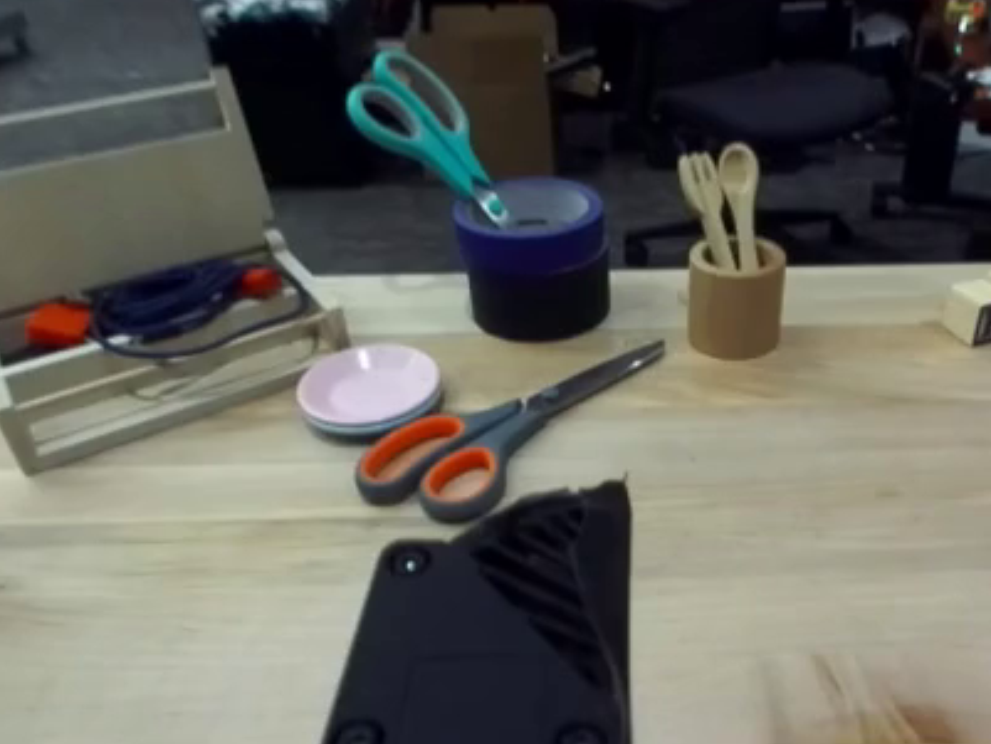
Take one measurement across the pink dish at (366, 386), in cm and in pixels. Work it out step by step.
Physical size ~ 7.9 cm
Edges: (296, 396), (438, 374)
Apparent size = sqrt((438 - 296)**2 + (396 - 374)**2) = 144 px
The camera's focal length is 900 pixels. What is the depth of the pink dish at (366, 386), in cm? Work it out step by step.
Distance = focal length * physical size / apparent size = 900 * 7.9 / 144 = 49.4 cm
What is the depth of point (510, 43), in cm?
285.0
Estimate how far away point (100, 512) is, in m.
0.452
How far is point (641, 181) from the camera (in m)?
3.110
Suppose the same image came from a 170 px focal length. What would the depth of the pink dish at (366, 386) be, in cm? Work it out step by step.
Distance = focal length * physical size / apparent size = 170 * 7.9 / 144 = 9.3 cm
